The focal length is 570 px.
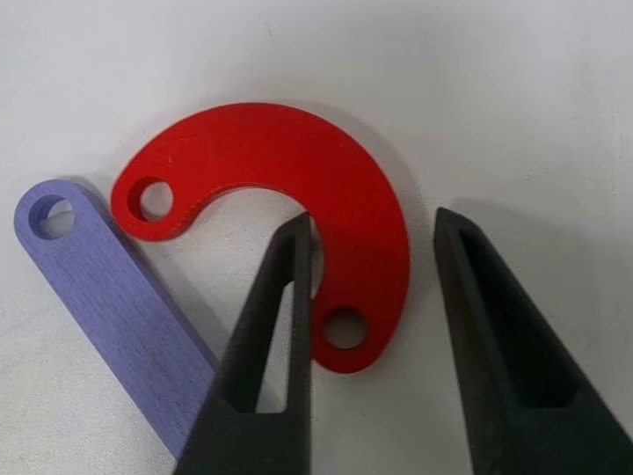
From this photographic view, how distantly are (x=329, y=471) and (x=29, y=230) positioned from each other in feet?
0.27

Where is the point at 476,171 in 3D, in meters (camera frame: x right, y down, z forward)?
(0.035, -0.014, 0.122)

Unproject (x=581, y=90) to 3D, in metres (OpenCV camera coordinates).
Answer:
(0.058, -0.032, 0.122)

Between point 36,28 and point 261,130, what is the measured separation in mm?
61

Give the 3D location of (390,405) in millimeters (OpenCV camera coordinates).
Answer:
(16, 35, 118)

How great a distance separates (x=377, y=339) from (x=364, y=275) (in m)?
0.01

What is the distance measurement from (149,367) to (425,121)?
0.260ft

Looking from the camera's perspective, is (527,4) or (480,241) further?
(527,4)

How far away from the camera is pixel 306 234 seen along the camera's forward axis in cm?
11.6

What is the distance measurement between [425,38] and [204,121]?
5.2 cm

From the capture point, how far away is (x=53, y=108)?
13.3 centimetres

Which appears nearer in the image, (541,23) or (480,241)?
(480,241)

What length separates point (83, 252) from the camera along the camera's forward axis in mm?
124

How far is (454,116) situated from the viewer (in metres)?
0.12

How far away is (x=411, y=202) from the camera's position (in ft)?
0.40

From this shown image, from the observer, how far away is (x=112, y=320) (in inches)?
4.79

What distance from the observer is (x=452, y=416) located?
0.381 ft

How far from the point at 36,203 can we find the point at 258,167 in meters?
0.05

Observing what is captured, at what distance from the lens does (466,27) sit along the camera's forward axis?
12.6 cm

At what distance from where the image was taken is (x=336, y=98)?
0.13 meters
